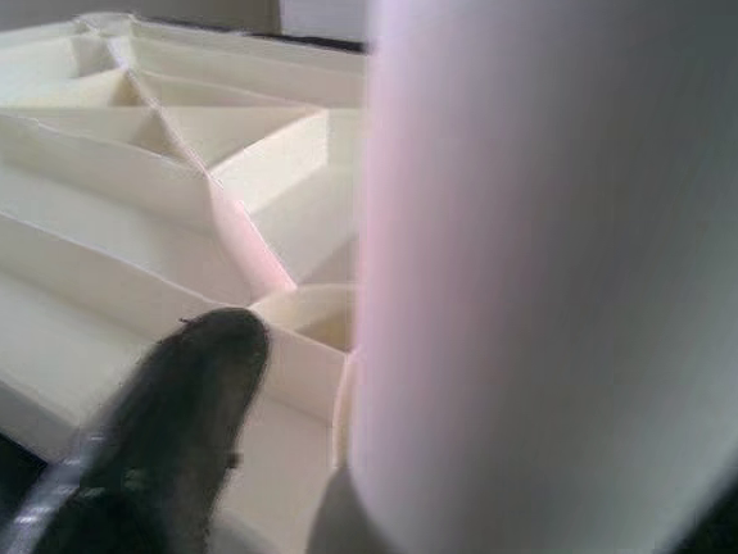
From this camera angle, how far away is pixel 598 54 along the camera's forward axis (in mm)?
48

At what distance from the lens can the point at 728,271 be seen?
0.078 metres

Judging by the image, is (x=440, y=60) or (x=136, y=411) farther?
(x=136, y=411)

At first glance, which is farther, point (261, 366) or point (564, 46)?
point (261, 366)

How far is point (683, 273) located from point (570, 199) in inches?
0.82

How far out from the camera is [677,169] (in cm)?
7.2

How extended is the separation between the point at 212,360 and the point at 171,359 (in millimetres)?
18

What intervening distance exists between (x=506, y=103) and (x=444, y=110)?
0.012 meters

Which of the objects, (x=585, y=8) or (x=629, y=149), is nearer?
(x=585, y=8)

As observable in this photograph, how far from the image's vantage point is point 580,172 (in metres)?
0.075

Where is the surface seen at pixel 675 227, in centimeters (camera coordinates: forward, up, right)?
(7.6, 0.7, 4.5)

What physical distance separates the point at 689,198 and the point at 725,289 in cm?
1.7

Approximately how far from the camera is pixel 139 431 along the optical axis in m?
0.062

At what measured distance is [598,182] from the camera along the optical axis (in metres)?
0.075

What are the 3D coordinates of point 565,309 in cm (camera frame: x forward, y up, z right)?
(8.3, -0.5, 3.1)

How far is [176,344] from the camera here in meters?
0.096

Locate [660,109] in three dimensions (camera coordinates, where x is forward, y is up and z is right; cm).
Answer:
(6.9, 2.2, 3.9)

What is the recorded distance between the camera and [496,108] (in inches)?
2.15

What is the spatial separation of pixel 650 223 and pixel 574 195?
0.012m

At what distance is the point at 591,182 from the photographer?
0.247 feet
